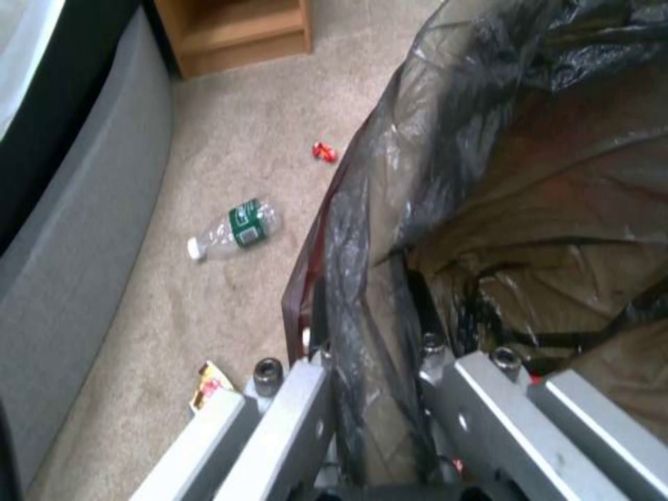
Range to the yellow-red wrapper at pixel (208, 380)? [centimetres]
56.7 centimetres.

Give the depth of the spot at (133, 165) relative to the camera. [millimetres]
730 millimetres.

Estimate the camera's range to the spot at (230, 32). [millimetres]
1052 millimetres.

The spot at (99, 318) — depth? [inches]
25.1 inches.

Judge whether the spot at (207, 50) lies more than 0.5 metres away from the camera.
Yes.

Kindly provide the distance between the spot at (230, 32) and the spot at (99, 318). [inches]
29.0 inches.

